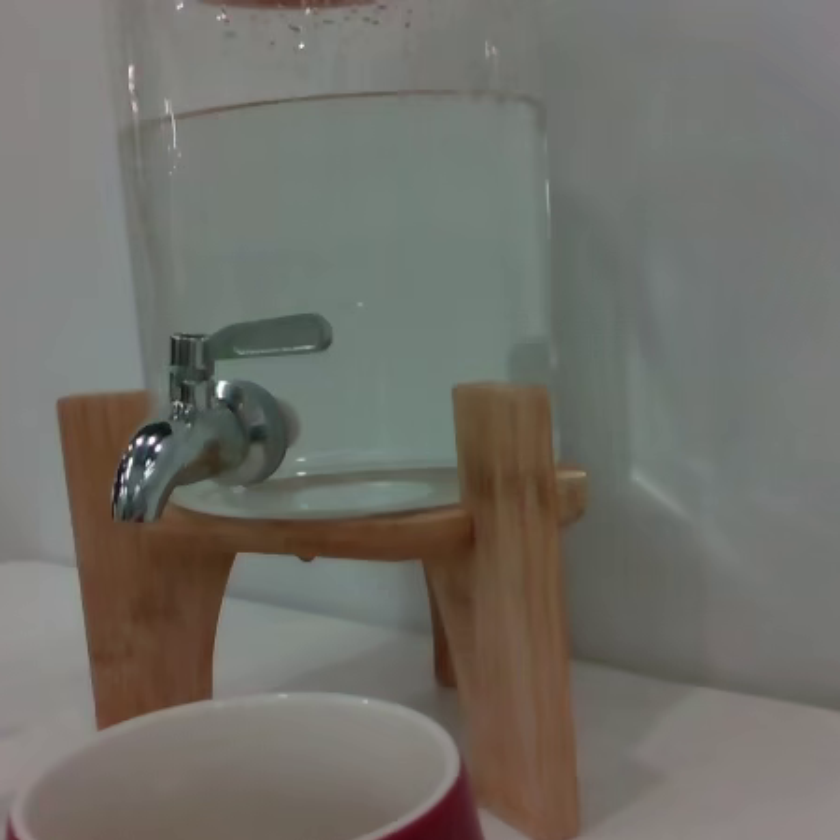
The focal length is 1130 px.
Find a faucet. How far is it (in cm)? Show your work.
Location: (221, 430)
Edges: (170, 397), (286, 445)
Size in the image = sqrt((286 - 170)^2 + (445 - 397)^2) = 126 px
Actual size: about 4.1 cm
Distance from the camera = focal length * actual size / size in the image = 1130 * 4.1 / 126 = 36.8 cm
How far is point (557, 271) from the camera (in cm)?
50.9
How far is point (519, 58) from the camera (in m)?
0.391
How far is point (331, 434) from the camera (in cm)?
36.9
